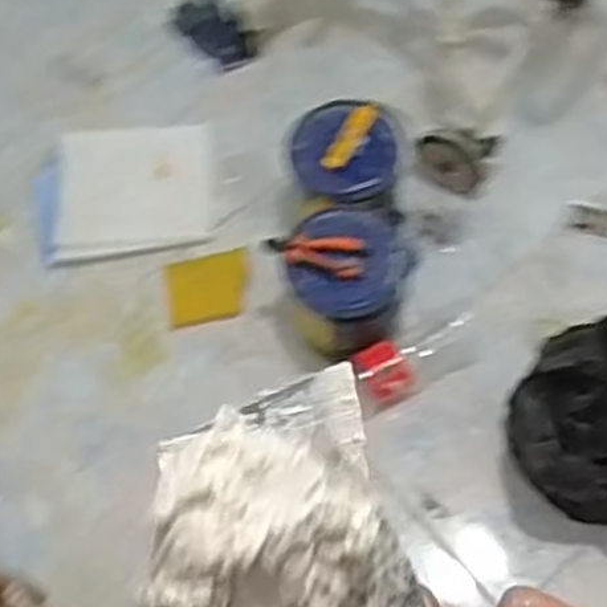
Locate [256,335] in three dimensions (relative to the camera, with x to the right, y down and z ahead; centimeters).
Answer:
(-7.4, 5.1, 159.5)

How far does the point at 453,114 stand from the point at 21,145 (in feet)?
2.529

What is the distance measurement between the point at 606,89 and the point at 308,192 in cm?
63.0

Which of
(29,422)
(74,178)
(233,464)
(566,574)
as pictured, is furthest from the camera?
(74,178)

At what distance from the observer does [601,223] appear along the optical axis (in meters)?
1.652

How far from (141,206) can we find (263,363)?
370mm

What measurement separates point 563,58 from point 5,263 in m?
1.044

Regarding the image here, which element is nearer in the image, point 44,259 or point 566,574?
point 566,574

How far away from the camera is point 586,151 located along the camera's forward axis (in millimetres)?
1737

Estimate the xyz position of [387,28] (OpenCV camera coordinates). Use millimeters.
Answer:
(152, -496, 1790)

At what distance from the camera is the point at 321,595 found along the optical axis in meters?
0.292

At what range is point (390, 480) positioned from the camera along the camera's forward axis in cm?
148.4

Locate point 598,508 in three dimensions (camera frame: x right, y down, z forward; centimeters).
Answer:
(41.2, 28.6, 139.4)

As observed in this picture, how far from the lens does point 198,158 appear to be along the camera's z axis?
5.733 feet

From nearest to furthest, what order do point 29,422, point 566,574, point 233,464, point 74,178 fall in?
point 233,464 < point 566,574 < point 29,422 < point 74,178

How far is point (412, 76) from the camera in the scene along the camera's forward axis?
5.916ft

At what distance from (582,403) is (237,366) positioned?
536 mm

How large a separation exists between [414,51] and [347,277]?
55.8 cm

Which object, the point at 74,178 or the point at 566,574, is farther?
the point at 74,178

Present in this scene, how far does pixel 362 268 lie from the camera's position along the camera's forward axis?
1.458 meters

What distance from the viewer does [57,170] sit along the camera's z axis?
68.74 inches

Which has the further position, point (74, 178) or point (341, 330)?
point (74, 178)

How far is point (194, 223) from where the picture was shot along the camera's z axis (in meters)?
1.714
